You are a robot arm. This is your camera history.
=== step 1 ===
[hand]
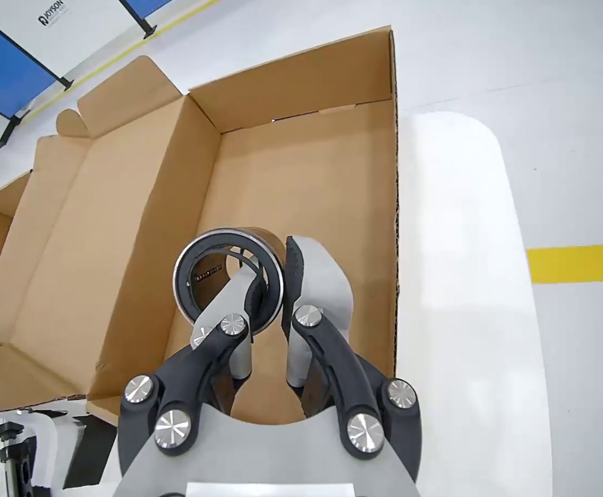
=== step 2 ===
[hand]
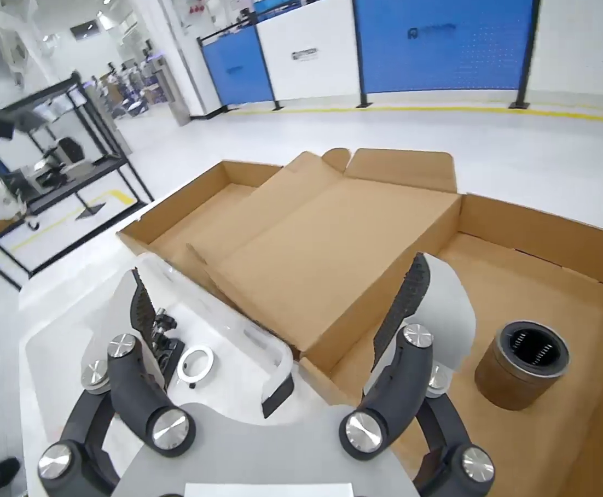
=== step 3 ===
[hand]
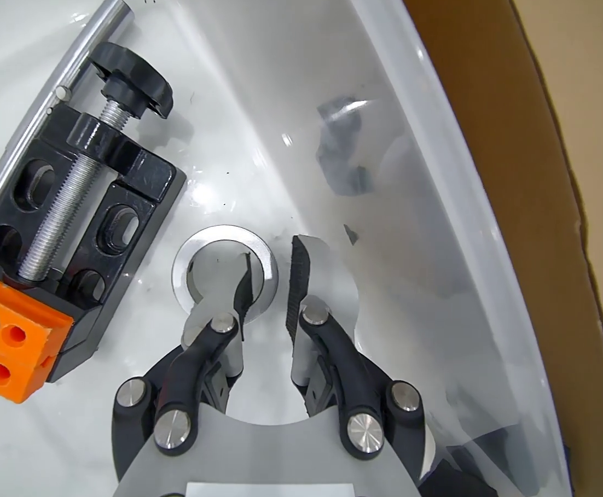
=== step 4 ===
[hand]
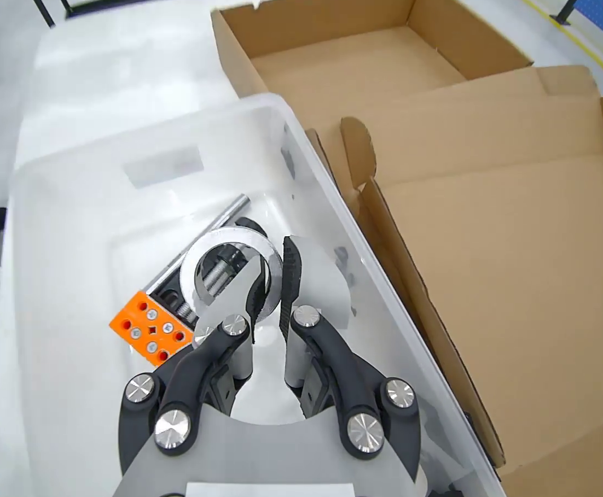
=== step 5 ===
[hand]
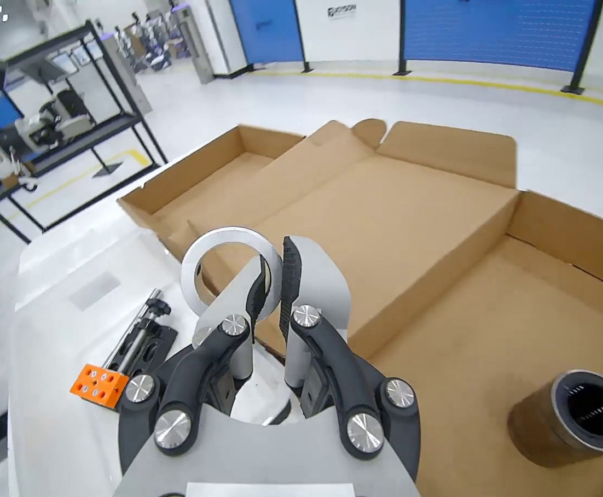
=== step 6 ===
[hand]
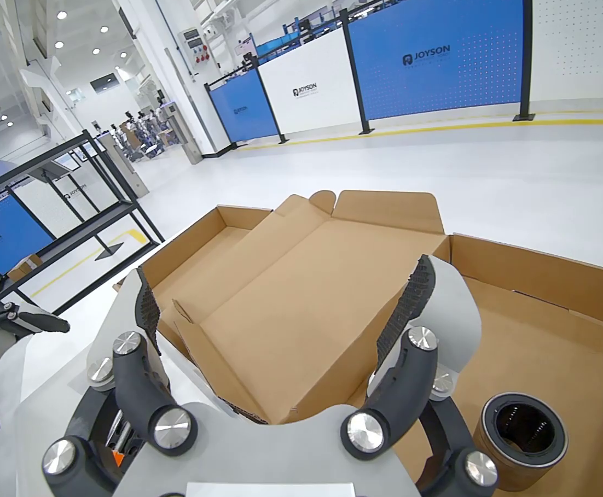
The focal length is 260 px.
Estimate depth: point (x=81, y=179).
297.8 cm.
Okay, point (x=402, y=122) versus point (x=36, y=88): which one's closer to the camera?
Point (x=402, y=122).
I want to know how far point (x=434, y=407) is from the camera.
8.2 cm.
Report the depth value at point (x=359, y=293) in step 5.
25.1 cm.
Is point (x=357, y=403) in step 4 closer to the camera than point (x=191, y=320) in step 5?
Yep.
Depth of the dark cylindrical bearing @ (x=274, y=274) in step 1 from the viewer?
11.7 cm.
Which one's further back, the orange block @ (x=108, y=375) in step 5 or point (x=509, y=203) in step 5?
Point (x=509, y=203) in step 5.
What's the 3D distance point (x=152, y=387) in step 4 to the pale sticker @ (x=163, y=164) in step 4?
18.8 cm.
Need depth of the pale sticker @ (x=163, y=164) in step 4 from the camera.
20.5 cm.
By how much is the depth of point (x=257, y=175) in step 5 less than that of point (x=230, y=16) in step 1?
133.4 cm.
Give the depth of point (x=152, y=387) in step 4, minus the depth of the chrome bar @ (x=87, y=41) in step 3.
-3.8 cm.
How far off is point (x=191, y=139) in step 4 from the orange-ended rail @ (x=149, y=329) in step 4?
14.3 cm.
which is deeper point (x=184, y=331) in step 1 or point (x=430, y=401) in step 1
Point (x=184, y=331) in step 1.
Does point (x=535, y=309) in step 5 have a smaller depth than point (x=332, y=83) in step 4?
Yep.
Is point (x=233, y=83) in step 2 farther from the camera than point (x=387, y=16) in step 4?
Yep.
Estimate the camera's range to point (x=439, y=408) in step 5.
22.8 cm.
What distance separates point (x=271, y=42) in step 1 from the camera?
148.0 cm.
